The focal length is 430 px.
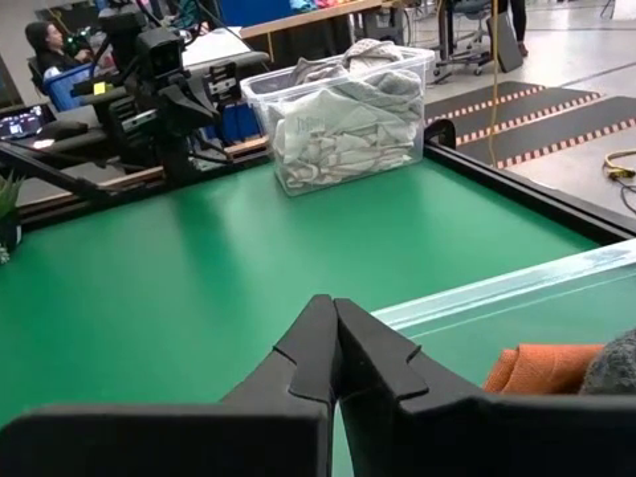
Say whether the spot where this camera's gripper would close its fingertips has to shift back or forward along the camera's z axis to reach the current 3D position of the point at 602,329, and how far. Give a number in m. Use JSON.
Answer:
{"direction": "forward", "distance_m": 0.202}

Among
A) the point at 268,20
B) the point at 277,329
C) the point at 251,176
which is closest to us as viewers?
the point at 277,329

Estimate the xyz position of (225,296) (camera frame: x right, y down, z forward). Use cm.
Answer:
(-9.7, 6.0, 44.4)

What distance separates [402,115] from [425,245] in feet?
0.740

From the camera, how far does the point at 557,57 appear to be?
15.145 feet

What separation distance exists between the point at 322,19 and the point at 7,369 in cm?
251.7

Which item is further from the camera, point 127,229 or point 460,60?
point 460,60

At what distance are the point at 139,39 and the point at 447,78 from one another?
4.835 m

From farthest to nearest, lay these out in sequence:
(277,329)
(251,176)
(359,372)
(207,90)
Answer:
(251,176) → (207,90) → (277,329) → (359,372)

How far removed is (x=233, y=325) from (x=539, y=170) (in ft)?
8.444

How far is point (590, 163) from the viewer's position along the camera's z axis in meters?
2.515

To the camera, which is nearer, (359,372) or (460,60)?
(359,372)

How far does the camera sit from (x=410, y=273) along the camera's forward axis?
42.2 cm

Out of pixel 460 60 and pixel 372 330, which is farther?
pixel 460 60

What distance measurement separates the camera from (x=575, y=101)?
11.298ft

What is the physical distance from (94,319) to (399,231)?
0.348 meters

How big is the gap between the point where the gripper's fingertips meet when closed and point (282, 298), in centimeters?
32.1

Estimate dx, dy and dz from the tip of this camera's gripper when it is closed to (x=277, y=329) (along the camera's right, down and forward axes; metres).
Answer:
(-0.041, 0.063, 0.279)

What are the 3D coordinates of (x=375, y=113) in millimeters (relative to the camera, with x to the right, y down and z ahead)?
(77, -169, 584)

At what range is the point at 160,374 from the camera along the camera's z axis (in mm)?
360

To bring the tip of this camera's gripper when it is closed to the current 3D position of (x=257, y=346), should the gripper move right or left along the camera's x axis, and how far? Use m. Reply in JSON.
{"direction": "left", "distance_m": 0.057}

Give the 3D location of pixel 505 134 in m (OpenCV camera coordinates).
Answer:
(1.322, -0.737, 3.113)

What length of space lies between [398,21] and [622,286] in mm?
5675

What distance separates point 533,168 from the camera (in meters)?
2.571

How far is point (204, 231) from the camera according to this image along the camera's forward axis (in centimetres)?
58.1

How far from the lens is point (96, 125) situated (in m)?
1.004

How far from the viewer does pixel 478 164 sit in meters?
0.571
